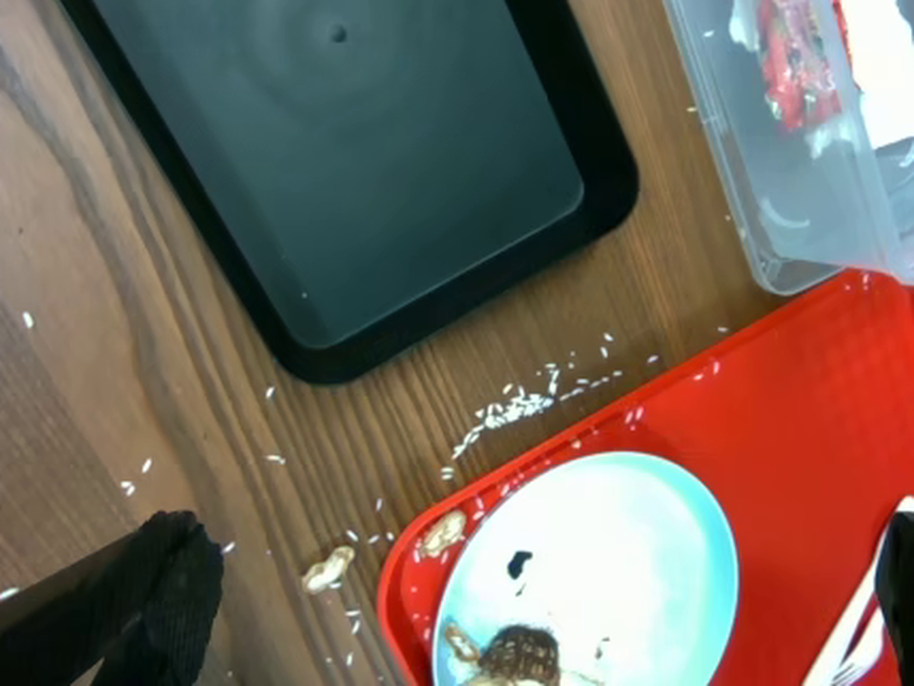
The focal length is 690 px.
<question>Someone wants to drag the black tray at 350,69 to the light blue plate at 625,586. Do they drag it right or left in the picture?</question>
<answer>right</answer>
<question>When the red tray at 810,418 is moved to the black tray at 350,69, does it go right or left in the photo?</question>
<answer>left</answer>
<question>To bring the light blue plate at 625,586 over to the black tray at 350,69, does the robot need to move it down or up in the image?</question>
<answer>up</answer>
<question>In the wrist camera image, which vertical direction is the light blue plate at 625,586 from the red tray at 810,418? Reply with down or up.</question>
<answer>down</answer>
